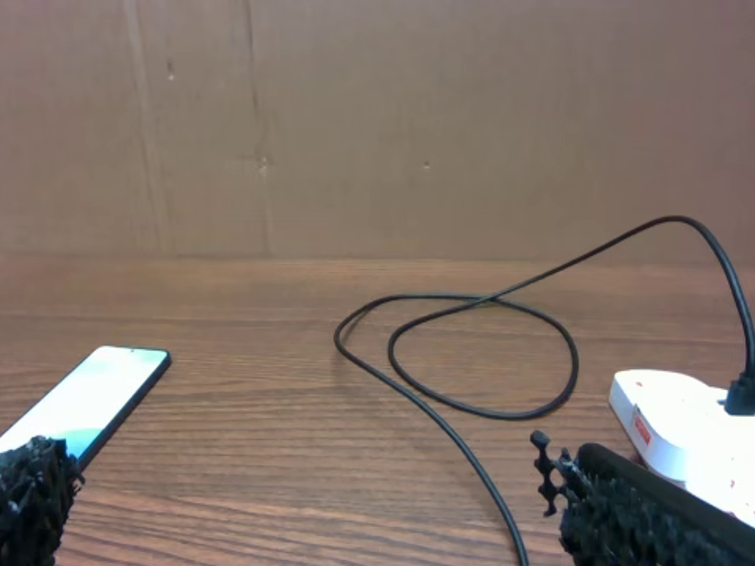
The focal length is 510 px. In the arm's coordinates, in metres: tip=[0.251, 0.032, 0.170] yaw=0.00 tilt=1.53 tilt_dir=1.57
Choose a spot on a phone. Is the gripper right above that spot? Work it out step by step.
Phone: pixel (93, 400)
Where the gripper would land: below the picture
Error right in the picture ~ -0.187 m
Error up in the picture ~ 0.239 m
Picture right, in the arm's axes = (cos(yaw), sin(yaw)) = (cos(0.00), sin(0.00)) = (1.000, 0.000)
Picture up, in the arm's axes = (-sin(yaw), cos(yaw)) = (0.000, 1.000)
Move = error right * picture right + error up * picture up = -0.187 * (1.000, 0.000) + 0.239 * (0.000, 1.000) = (-0.187, 0.239) m
Goal = tip + move = (0.251, 0.032) + (-0.187, 0.239) = (0.064, 0.271) m
Distance to move = sqrt((-0.187)**2 + 0.239**2) = 0.303 m
Lined up (within 0.02 m)? 0.303 >= 0.02, so no
